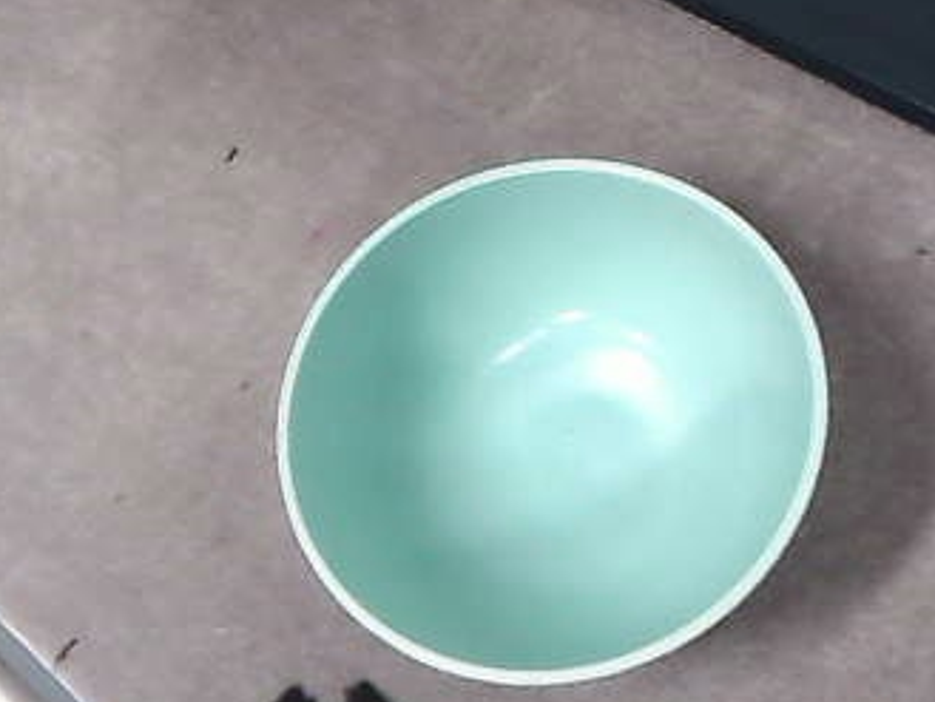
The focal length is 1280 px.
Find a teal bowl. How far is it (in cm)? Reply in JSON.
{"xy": [549, 424], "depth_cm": 33.3}
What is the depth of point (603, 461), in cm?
32.5
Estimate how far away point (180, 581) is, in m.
0.361
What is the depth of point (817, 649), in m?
0.296
